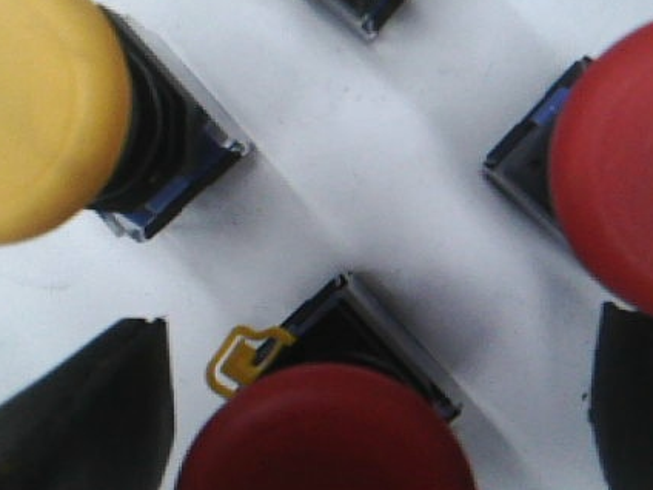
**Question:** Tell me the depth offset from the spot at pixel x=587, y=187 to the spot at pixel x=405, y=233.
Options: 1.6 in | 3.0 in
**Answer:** 3.0 in

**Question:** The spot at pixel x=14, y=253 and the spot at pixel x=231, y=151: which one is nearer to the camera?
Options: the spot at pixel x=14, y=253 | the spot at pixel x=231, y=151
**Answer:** the spot at pixel x=231, y=151

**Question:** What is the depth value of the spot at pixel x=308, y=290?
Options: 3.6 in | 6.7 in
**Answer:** 6.7 in

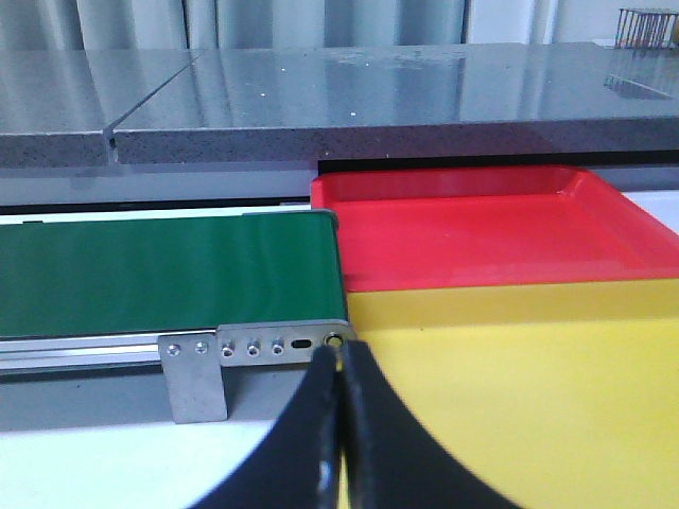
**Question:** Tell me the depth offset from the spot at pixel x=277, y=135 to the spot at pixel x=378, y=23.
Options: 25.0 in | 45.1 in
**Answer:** 25.0 in

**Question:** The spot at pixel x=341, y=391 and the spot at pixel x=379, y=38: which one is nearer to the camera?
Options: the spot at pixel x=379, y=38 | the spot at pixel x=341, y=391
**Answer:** the spot at pixel x=341, y=391

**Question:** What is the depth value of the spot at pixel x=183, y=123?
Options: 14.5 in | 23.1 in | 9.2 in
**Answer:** 23.1 in

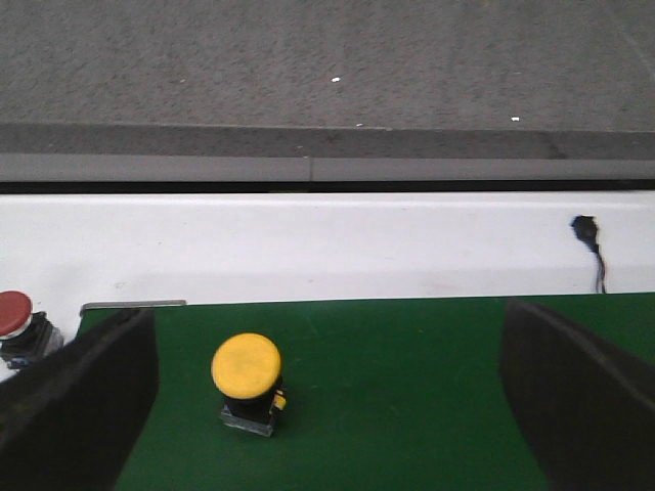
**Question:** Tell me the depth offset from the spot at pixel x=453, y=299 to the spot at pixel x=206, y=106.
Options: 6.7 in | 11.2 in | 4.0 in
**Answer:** 4.0 in

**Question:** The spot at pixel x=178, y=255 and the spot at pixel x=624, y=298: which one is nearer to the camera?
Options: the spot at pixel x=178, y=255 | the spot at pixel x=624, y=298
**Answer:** the spot at pixel x=624, y=298

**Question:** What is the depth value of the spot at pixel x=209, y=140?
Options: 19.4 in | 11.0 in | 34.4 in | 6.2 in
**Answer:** 19.4 in

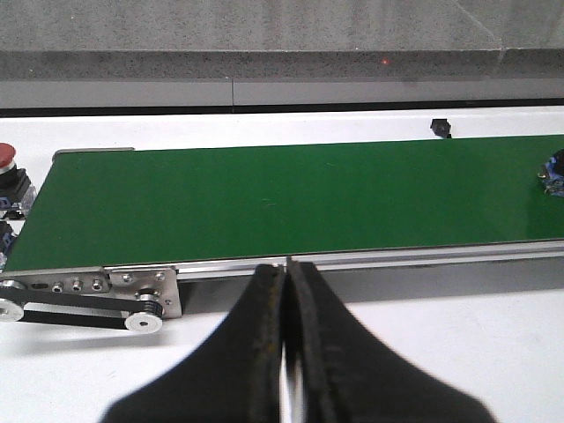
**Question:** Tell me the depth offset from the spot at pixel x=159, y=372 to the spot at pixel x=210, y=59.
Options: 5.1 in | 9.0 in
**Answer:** 9.0 in

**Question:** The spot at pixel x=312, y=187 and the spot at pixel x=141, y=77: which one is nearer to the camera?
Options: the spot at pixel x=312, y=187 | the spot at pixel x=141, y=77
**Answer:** the spot at pixel x=312, y=187

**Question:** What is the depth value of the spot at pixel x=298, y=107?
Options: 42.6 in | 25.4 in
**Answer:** 25.4 in

